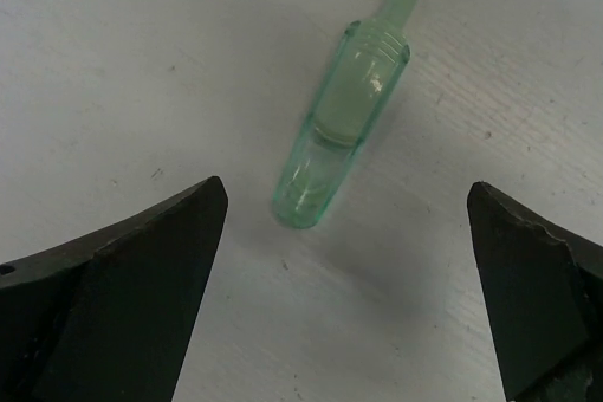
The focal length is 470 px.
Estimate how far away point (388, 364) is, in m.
0.194
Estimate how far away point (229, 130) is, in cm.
19.1
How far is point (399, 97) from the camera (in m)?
0.185
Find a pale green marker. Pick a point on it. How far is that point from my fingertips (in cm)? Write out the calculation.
Where the fingertips would meet: at (346, 193), depth ≈ 14.9 cm
Pale green marker: at (371, 58), depth ≈ 17.3 cm
Ahead = object depth - fingertip depth = 17.3 - 14.9 = 2.4 cm
Right of the fingertips ≈ 0.9 cm
Down from the fingertips ≈ -4.8 cm
Total distance = sqrt(ahead^2 + right^2 + down^2) = sqrt(2.4^2 + 0.9^2 + (-4.8)^2) = 5.4 cm
